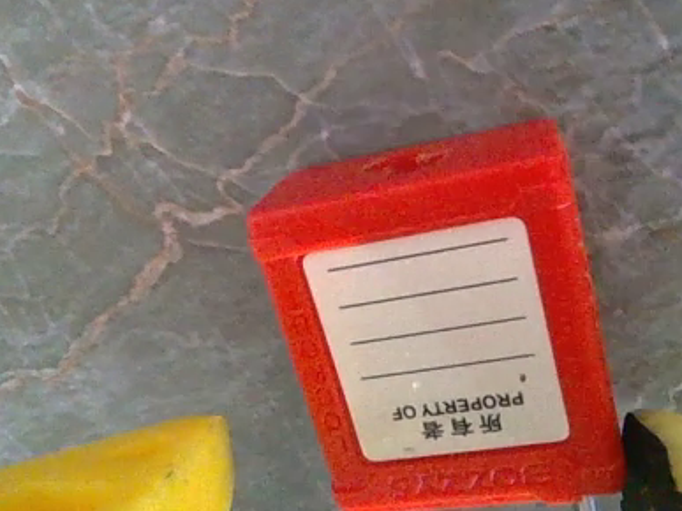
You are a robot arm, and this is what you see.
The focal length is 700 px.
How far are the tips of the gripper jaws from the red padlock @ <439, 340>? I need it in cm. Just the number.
2.1
